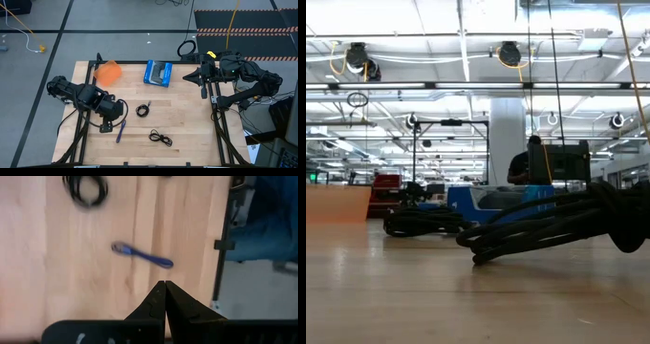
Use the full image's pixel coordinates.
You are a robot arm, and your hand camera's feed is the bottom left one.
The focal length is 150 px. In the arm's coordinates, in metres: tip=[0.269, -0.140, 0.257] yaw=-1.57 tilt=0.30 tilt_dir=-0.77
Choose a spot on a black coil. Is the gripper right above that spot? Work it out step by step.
Black coil: pixel (86, 188)
Where the gripper would land: (132, 254)
Error right in the image ≈ -0.096 m
Error up in the image ≈ 0.147 m
Image right, in the arm's axes = (cos(yaw), sin(yaw)) = (cos(-1.57), sin(-1.57)) = (0.001, -1.000)
Image up, in the arm's axes = (-sin(yaw), cos(yaw)) = (1.000, 0.001)
Move = error right × image right + error up × image up = -0.096 × (0.001, -1.000) + 0.147 × (1.000, 0.001) = (0.147, 0.096) m
Goal = tip + move = (0.269, -0.140) + (0.147, 0.096) = (0.416, -0.044) m
Length of the move = √(0.147² + 0.096²) = 0.176 m
Lined up (within 0.02 m)? 0.176 ≥ 0.02, so no
